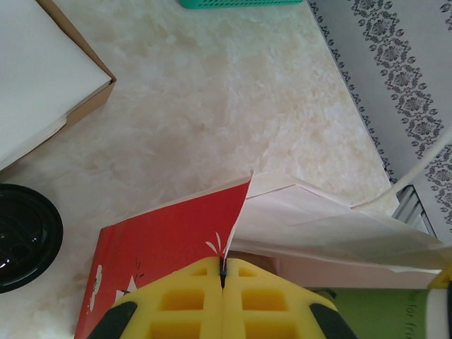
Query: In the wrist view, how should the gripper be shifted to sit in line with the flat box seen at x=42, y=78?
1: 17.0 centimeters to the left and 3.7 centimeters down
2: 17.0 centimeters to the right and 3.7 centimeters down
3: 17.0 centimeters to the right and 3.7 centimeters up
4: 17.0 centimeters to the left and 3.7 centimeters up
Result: 4
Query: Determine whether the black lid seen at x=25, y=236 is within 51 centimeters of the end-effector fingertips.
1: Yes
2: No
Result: 1
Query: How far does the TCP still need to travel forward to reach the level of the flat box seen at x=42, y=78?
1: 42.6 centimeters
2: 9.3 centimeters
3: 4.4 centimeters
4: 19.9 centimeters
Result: 4
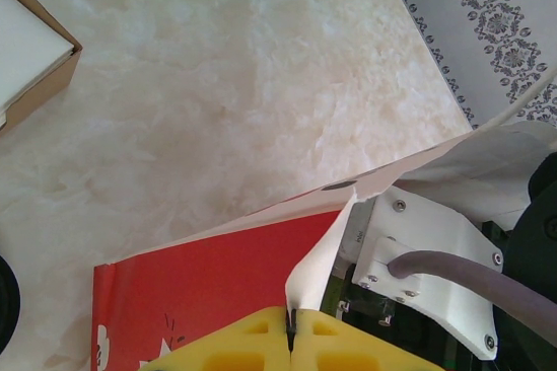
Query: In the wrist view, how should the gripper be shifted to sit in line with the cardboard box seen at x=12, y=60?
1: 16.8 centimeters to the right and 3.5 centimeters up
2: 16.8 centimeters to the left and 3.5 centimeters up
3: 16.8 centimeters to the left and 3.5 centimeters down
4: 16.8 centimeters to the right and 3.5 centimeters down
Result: 2
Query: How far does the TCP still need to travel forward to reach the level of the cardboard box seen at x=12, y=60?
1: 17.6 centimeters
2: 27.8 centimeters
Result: 1
